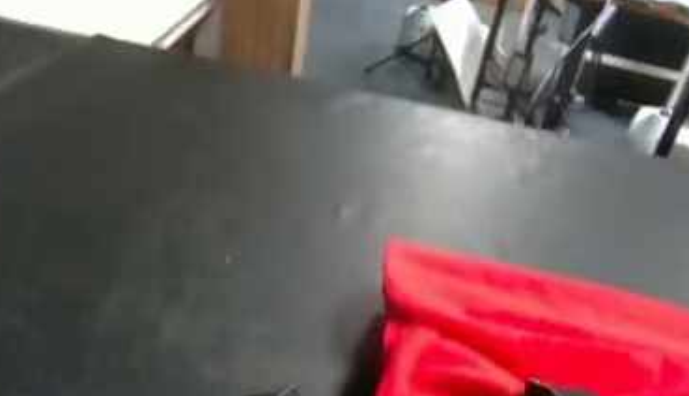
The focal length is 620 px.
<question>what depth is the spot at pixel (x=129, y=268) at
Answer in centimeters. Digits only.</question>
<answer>28.5</answer>
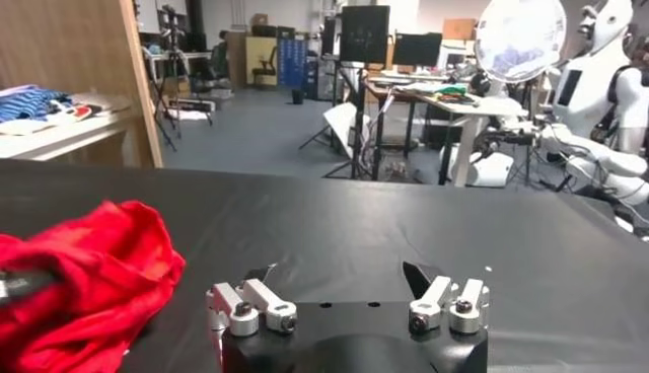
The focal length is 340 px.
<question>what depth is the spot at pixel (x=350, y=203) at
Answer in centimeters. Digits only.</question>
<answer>53.3</answer>
